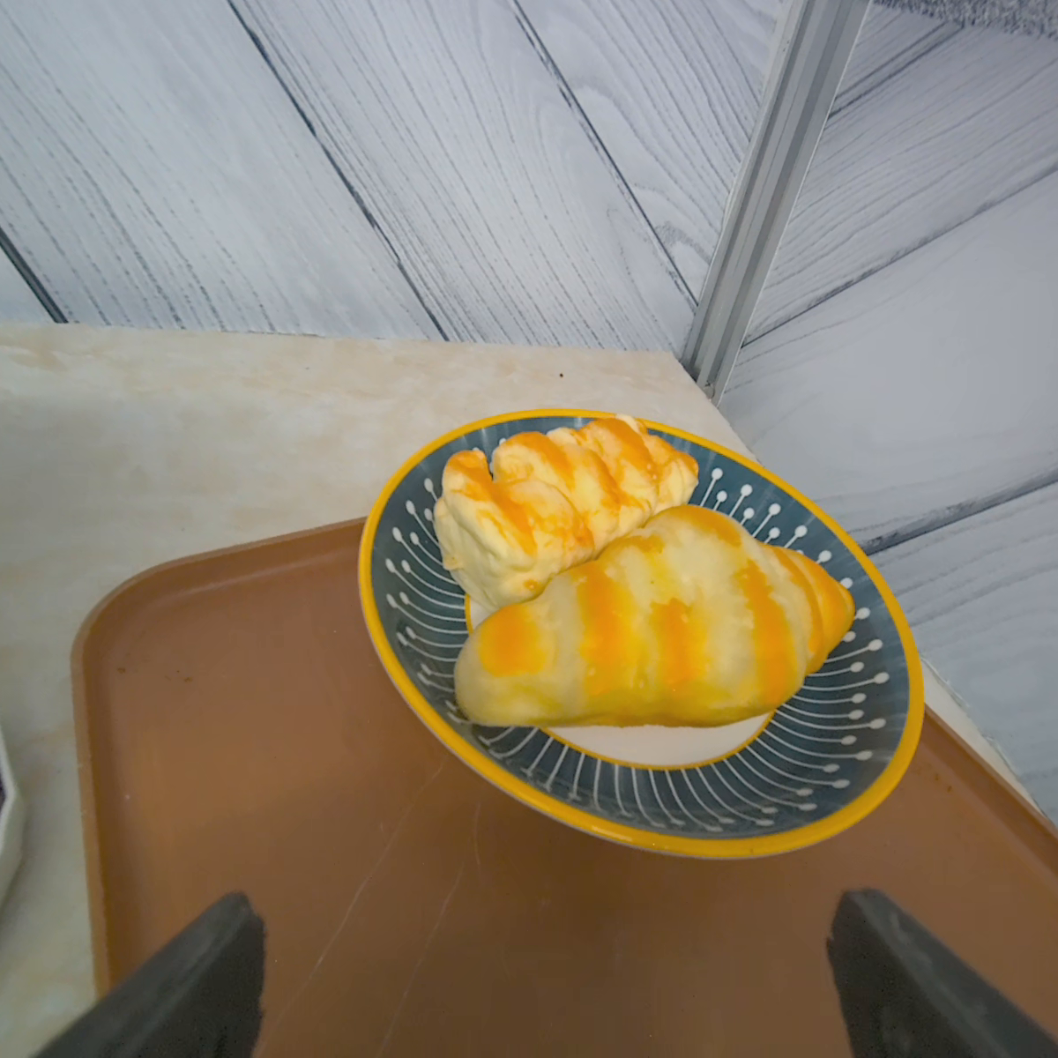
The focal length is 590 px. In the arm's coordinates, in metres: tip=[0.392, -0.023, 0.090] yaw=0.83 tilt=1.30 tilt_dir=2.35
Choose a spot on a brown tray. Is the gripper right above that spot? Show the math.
Brown tray: at (463, 931)
Where the gripper would land: (507, 1027)
Gap right in the picture ≈ -0.012 m
Gap up in the picture ≈ 0.019 m
Picture right, in the arm's axes = (cos(yaw), sin(yaw)) = (cos(0.83), sin(0.83)) = (0.675, 0.738)
Picture up, in the arm's axes = (-sin(yaw), cos(yaw)) = (-0.738, 0.675)
Move = gap right * picture right + gap up * picture up = -0.012 * (0.675, 0.738) + 0.019 * (-0.738, 0.675) = (-0.022, 0.004) m
Goal = tip + move = (0.392, -0.023) + (-0.022, 0.004) = (0.370, -0.019) m
Length of the move = sqrt((-0.022)^2 + 0.004^2) = 0.022 m
Lined up (within 0.02 m)? 0.022 >= 0.02, so no
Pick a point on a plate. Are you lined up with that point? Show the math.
Plate: at (751, 787)
Where the gripper would land: (507, 1027)
Gap right in the picture ≈ 0.072 m
Gap up in the picture ≈ 0.058 m
Picture right, in the arm's axes = (cos(yaw), sin(yaw)) = (cos(0.83), sin(0.83)) = (0.675, 0.738)
Picture up, in the arm's axes = (-sin(yaw), cos(yaw)) = (-0.738, 0.675)
Move = gap right * picture right + gap up * picture up = 0.072 * (0.675, 0.738) + 0.058 * (-0.738, 0.675) = (0.006, 0.092) m
Goal = tip + move = (0.392, -0.023) + (0.006, 0.092) = (0.398, 0.069) m
Length of the move = sqrt(0.006^2 + 0.092^2) = 0.092 m
Lined up (within 0.02 m)? 0.092 >= 0.02, so no
